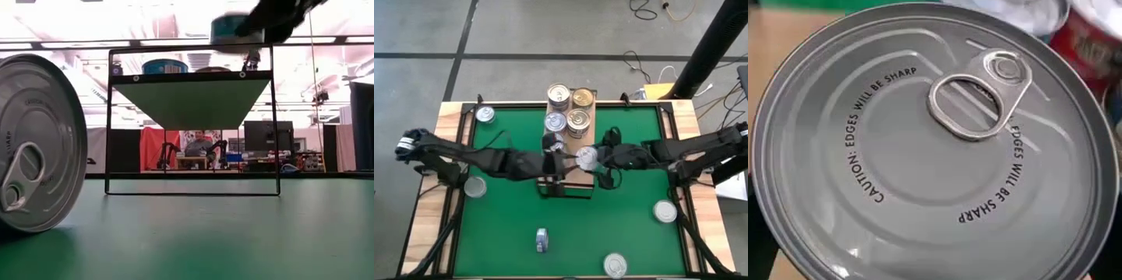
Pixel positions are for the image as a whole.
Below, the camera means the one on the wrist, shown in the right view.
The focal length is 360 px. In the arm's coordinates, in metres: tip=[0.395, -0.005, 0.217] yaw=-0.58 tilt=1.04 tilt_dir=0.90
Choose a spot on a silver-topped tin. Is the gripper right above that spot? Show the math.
Silver-topped tin: pixel (931, 152)
Where the gripper would land: (933, 181)
Error right in the image ≈ -0.007 m
Error up in the image ≈ -0.008 m (measured in the arm's xy plane; from this camera angle, the point appears above the landing spot)
Image right, in the arm's axes = (cos(yaw), sin(yaw)) = (cos(-0.58), sin(-0.58)) = (0.836, -0.548)
Image up, in the arm's axes = (-sin(yaw), cos(yaw)) = (0.548, 0.836)
Move = error right × image right + error up × image up = -0.007 × (0.836, -0.548) + (-0.008) × (0.548, 0.836) = (-0.010, -0.003) m
Target = tip + move = (0.395, -0.005) + (-0.010, -0.003) = (0.385, -0.008) m
Distance to move = √((-0.010)² + (-0.003)²) = 0.010 m
Lined up (within 0.02 m)? 0.010 < 0.02, so yes
